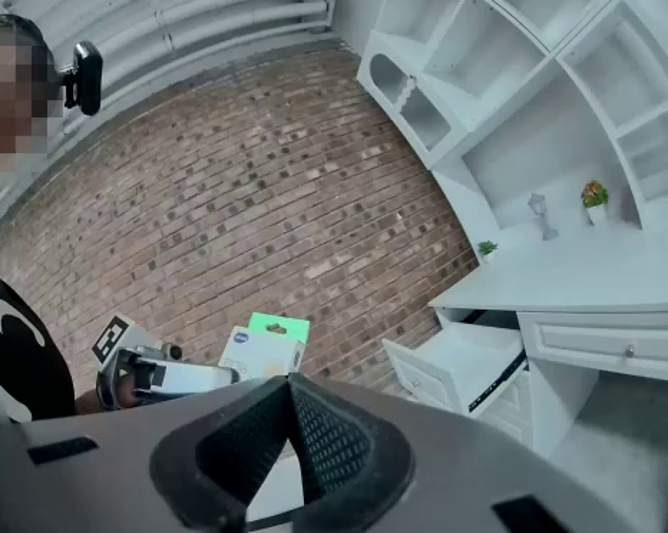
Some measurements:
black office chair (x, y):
black office chair not visible
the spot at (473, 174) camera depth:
103.9 centimeters
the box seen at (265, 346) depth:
19.6 centimeters
